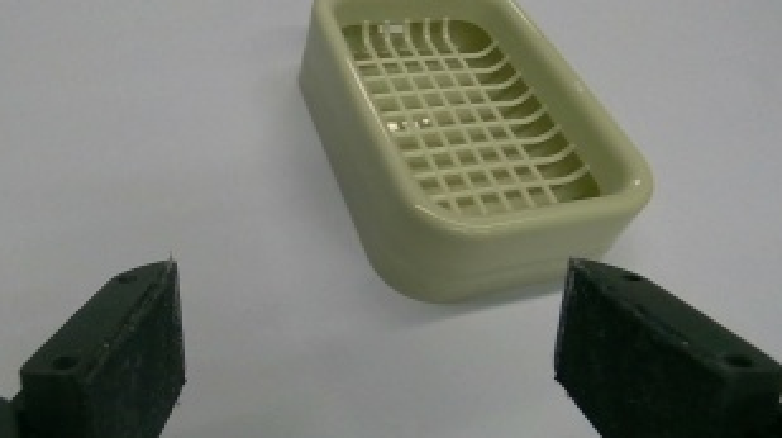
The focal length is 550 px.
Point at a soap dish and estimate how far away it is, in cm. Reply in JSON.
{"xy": [466, 130], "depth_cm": 19.1}
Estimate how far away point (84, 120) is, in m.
0.19
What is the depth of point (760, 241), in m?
0.20
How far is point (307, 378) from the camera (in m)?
0.15
